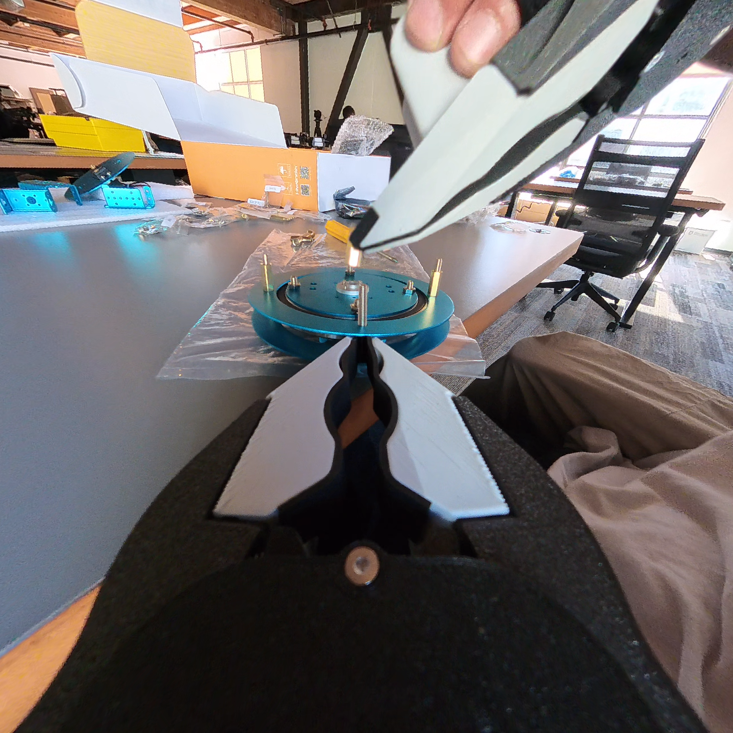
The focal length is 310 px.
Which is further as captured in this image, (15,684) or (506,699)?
(15,684)

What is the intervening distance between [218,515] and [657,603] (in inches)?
8.32

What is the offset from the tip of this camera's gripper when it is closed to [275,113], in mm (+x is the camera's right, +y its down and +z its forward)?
(-231, -624, 625)

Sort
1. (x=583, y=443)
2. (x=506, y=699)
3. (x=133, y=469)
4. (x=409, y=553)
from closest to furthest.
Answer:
1. (x=506, y=699)
2. (x=133, y=469)
3. (x=409, y=553)
4. (x=583, y=443)

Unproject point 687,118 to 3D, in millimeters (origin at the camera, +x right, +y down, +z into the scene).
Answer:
(4163, -3217, 3990)

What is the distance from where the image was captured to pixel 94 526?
3.70 inches

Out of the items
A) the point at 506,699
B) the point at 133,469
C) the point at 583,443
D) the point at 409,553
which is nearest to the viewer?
the point at 506,699

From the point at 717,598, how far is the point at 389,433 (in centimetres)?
19.6

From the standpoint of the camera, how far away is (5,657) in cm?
7.1

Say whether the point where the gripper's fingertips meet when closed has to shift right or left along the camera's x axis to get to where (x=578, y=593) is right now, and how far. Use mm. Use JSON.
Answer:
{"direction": "right", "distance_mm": 36}

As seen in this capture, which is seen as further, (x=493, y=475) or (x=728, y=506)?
(x=728, y=506)

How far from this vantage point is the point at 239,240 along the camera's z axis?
0.36m

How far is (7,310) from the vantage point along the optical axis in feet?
0.63

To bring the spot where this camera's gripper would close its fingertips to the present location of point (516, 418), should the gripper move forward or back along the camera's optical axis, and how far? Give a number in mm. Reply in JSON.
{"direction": "forward", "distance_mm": 235}

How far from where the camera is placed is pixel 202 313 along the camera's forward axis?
0.21 m

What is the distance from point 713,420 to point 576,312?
2.25 meters

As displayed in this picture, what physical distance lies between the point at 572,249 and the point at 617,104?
0.47m

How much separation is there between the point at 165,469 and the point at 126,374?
0.230 feet

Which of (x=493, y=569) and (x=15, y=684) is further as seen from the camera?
(x=15, y=684)

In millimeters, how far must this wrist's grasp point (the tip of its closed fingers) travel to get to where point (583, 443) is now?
287

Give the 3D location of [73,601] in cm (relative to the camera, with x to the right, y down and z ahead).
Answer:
(-7.5, 6.1, 7.9)

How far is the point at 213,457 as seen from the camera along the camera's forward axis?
7.5 centimetres

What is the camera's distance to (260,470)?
0.07 m

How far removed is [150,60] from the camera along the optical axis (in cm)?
103.1

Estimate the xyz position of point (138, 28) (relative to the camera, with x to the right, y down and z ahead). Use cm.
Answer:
(-72.0, -106.9, 97.3)

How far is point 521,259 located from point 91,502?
0.44m

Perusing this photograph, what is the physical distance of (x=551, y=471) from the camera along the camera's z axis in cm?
24.6
